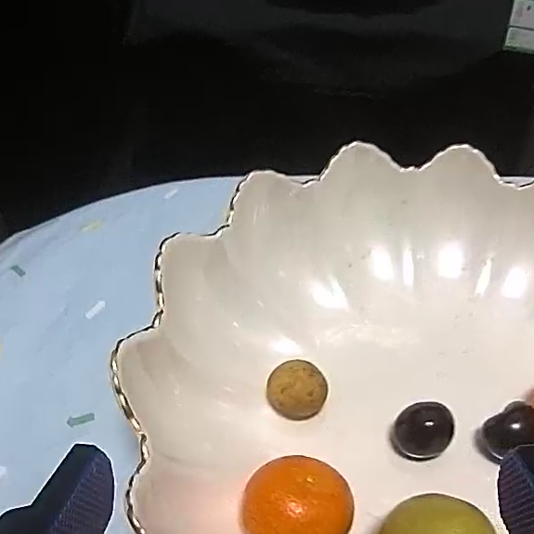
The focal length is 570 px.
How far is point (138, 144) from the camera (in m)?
0.551
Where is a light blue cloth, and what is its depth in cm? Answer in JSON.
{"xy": [32, 337], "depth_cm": 29.7}
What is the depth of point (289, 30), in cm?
46.3
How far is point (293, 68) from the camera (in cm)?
49.4
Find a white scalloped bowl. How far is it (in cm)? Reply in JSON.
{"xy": [405, 262], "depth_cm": 31.7}
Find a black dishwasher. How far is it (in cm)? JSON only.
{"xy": [239, 38], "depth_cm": 46.8}
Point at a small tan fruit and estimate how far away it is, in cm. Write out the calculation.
Pixel: (296, 390)
Edges: (268, 376), (323, 403)
Size in the image = √((323 - 268)² + (403 - 376)²) = 61 px
Actual size ≈ 2.8 cm
Depth = focal length × actual size / size in the image = 570 × 2.8 / 61 = 26.2 cm
